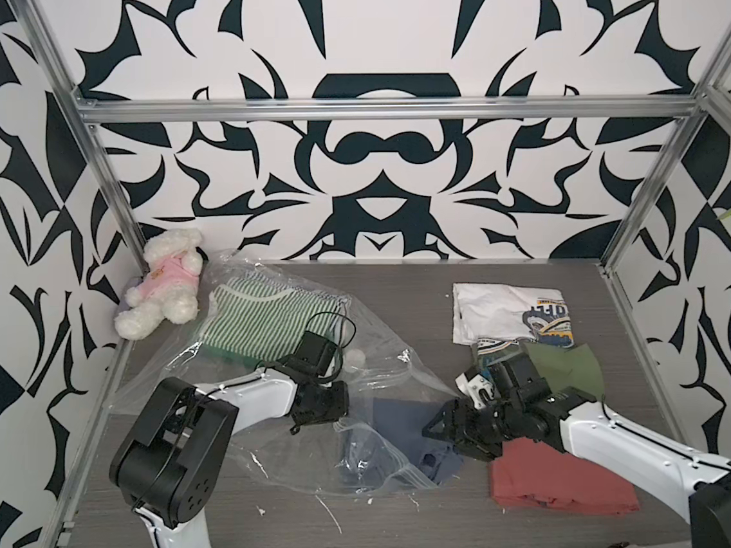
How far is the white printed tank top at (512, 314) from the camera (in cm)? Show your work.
Edge pixels: (453, 311), (570, 318)
Real size ≈ 25.8 cm
Size in pixels = √((570 - 453)² + (318 - 311)²) = 117 px
Focal length ≈ 490 px
Distance = focal length · real size / size in pixels = 490 · 25.8 / 117 = 108.1 cm
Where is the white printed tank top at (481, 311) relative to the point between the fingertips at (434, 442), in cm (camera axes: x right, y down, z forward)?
14.8, -22.6, 27.1
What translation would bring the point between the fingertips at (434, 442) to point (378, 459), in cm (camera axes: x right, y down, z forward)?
-9.6, 3.5, 2.0
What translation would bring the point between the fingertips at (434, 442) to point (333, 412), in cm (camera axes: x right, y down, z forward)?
-17.4, -4.7, 2.2
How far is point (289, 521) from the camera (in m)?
0.85
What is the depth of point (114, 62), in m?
0.89
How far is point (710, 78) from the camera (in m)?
0.90
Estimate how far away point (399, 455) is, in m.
0.81
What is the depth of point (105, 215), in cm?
108.7
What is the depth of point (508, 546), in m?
0.81
